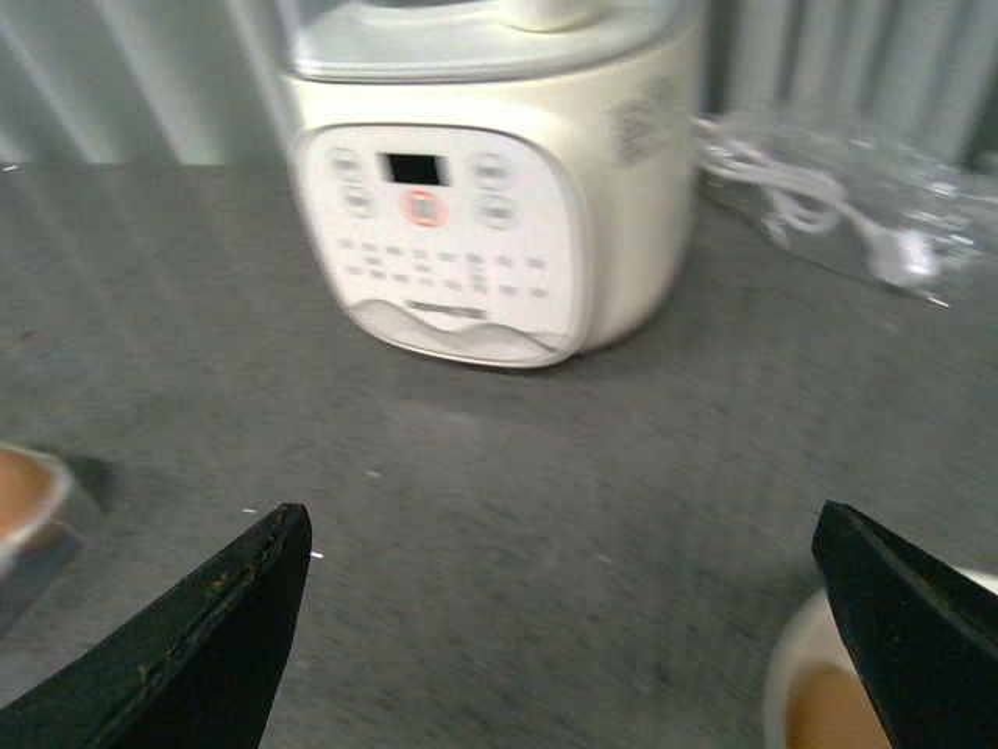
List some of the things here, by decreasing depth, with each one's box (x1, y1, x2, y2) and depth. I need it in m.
white power cord: [694, 119, 940, 289]; 0.419 m
clear plastic bag: [700, 108, 998, 304]; 0.407 m
white rice cooker: [281, 0, 703, 368]; 0.261 m

